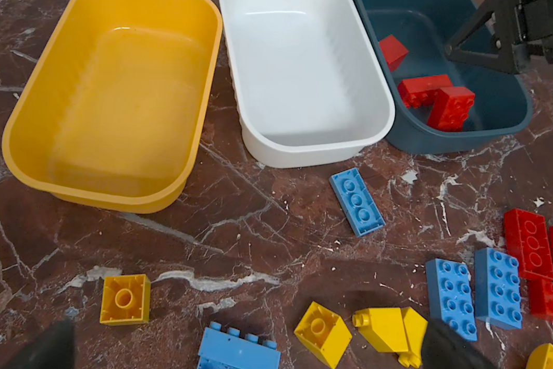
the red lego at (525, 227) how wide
44 mm.
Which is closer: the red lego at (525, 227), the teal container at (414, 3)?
The red lego.
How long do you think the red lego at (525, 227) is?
68 mm.
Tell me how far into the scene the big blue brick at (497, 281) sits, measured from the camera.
342 mm.
